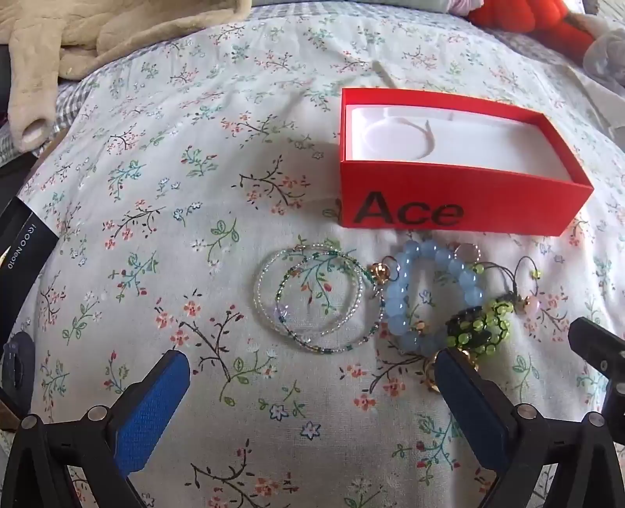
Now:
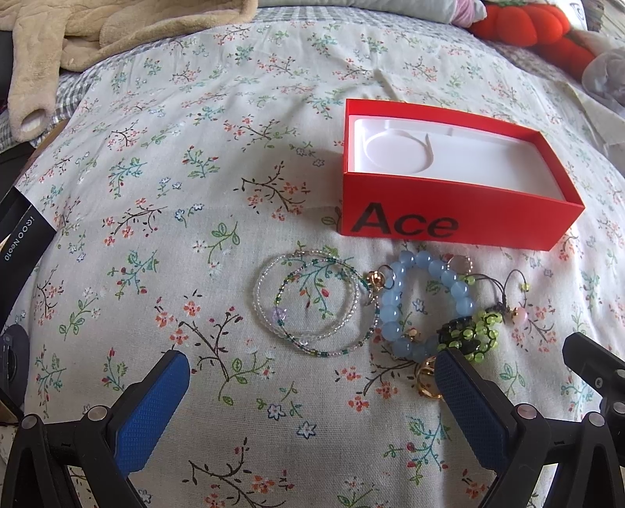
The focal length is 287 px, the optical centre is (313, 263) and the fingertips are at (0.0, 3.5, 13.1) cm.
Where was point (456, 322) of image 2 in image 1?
[465, 314]
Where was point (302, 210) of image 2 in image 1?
[302, 203]
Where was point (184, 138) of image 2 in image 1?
[182, 138]
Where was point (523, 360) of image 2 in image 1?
[536, 351]
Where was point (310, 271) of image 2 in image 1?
[311, 265]
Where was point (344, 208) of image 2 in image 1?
[344, 198]
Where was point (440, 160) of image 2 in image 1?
[442, 146]
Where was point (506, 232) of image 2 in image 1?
[514, 217]
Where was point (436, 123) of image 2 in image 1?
[436, 108]
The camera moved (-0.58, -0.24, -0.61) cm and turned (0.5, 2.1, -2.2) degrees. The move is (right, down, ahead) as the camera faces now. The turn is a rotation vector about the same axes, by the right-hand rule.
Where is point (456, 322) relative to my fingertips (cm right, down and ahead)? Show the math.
Match in image 1: (465, 314)
Lens distortion: too large to triangulate
Depth: about 14.7 cm
Right of the camera: about 8.1 cm
Down from the camera: about 3.4 cm
Offset = (right, down, depth) - fingertips = (8.1, 3.4, 14.7) - (0.0, 3.5, 13.1) = (8.1, -0.1, 1.6) cm
Between the fingers? no
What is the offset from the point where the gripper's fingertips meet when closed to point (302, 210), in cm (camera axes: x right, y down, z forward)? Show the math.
Match in image 1: (302, 203)
Lens distortion: small
Without the rotation = (302, 203) rotated by (-0.5, -2.1, 2.2) degrees = (294, 205)
Shift in x = 294 - 302 = -8 px, too small to triangulate
Depth: about 20.8 cm
Right of the camera = (x - centre x) * depth / focal length = (302 - 313) * 20.8 / 287 = -0.8 cm
Down from the camera = (y - centre y) * depth / focal length = (210 - 263) * 20.8 / 287 = -3.8 cm
Offset = (right, down, depth) - fingertips = (-0.8, -3.8, 20.8) - (0.0, 3.5, 13.1) = (-0.8, -7.3, 7.7) cm
Between the fingers? no
